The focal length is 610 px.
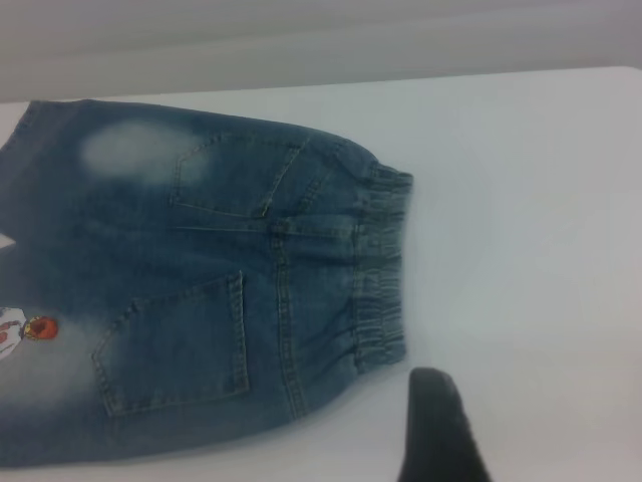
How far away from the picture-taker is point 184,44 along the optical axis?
30.36 inches

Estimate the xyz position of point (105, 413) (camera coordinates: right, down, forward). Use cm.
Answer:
(-16.6, 13.2, 48.8)

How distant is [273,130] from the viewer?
2.220 feet

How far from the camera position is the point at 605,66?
707 millimetres

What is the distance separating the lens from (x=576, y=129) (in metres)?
0.62

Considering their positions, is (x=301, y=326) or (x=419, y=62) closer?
(x=301, y=326)

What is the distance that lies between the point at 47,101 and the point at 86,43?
0.302ft

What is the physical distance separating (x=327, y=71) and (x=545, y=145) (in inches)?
11.27

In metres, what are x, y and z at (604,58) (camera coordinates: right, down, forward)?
(0.326, -0.212, 0.696)

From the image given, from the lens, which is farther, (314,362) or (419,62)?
(419,62)

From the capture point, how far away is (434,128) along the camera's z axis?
0.65m

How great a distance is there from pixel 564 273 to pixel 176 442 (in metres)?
0.34

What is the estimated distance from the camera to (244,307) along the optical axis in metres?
0.53

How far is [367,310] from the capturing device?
0.50 metres

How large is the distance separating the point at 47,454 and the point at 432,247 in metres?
0.36

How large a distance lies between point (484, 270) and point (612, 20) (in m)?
0.35

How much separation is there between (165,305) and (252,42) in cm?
37.0

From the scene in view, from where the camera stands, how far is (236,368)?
49.4cm

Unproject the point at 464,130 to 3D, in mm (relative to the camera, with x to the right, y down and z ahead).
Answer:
(157, -123, 645)

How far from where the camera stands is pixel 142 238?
0.60 metres

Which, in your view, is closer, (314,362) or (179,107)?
(314,362)
